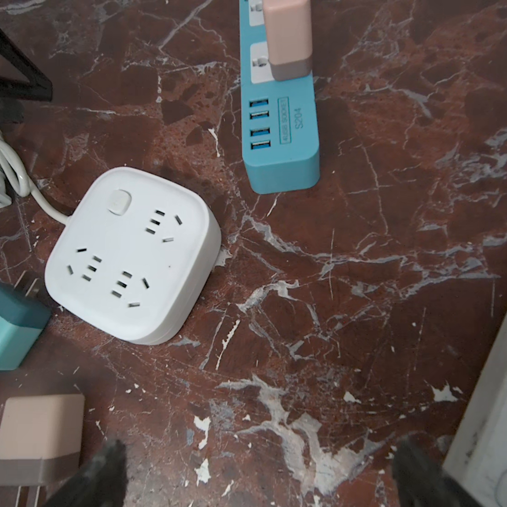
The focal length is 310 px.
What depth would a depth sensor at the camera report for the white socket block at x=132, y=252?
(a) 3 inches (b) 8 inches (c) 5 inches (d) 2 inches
b
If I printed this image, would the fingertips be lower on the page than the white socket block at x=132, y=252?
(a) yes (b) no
a
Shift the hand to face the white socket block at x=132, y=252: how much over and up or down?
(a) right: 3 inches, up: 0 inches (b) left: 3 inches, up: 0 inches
b
